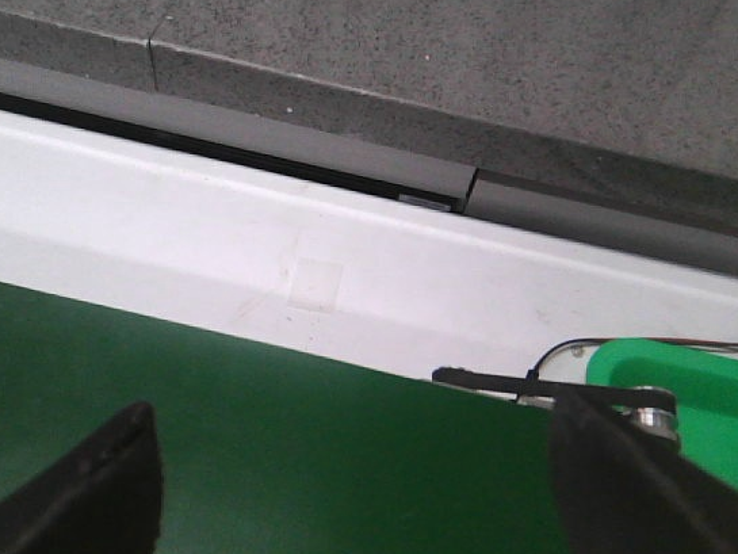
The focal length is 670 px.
### How far does the spot at pixel (x=650, y=551) lie from the point of view of this shot? Report lengths in cm. No need to be exact. Reply in plain English.
Close to 8 cm.

### Camera-to-spot at pixel (x=179, y=90) range? Report lengths in cm. No need to be exact. Reply in plain English.
43 cm from the camera.

### How much distance separates the camera from the spot at pixel (x=439, y=313)? Report lengths in cm. No need to be exact. Reply in plain English.
The spot at pixel (x=439, y=313) sits about 43 cm away.

### Estimate the true distance between the spot at pixel (x=650, y=551) and the spot at pixel (x=297, y=41). Report lengths in cm. No need to be exact. Reply in plain English.
roughly 39 cm

### Estimate the distance from the camera to the spot at pixel (x=285, y=333). Report lengths in cm. No need to be exact. Reply in plain English.
I'd say 40 cm.

### how far is the spot at pixel (x=599, y=126) from the spot at pixel (x=439, y=313) in real life
Report lengths in cm. No need to be exact. Reply in plain English.
My estimate is 15 cm.

### Work out how far the spot at pixel (x=88, y=297) is from the camera's viewpoint. Report lengths in cm. No need to be exact. Reply in plain English.
About 39 cm from the camera.

